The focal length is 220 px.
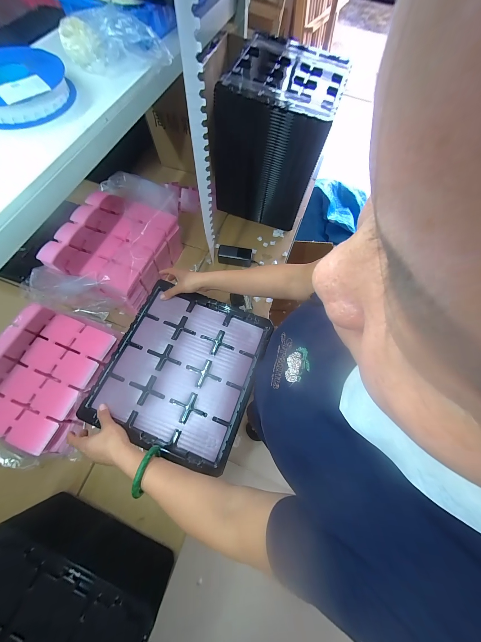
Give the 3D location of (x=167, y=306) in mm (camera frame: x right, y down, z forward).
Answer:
(-192, -37, 588)

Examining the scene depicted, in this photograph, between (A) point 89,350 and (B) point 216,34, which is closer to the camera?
(A) point 89,350

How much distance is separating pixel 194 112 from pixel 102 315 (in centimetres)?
56.9

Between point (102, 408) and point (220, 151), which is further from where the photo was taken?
point (220, 151)

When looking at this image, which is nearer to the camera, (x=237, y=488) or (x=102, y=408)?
(x=237, y=488)

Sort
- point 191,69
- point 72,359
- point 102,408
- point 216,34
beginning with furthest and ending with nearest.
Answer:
point 216,34
point 72,359
point 102,408
point 191,69

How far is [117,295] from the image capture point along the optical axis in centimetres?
63.8

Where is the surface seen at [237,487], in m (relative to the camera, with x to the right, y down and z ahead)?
(-0.005, 0.262, 0.353)

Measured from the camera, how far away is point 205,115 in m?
0.38

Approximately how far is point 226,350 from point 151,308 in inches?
8.76

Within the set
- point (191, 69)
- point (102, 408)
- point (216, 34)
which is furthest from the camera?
point (216, 34)

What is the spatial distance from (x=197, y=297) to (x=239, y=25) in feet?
3.04

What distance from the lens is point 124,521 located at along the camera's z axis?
1.848 feet

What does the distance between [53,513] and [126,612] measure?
0.815 ft

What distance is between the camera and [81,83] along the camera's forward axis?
0.48 metres

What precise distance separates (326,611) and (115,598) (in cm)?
43.1

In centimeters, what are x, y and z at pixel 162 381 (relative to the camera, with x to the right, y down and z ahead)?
(-18.0, 13.8, 51.6)

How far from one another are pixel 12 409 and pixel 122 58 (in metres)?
0.84

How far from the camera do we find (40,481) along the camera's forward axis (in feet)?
1.90

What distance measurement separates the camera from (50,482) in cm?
57.7

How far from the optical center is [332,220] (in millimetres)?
1493

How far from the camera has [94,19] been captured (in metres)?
0.45

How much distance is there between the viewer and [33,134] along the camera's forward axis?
1.519 ft
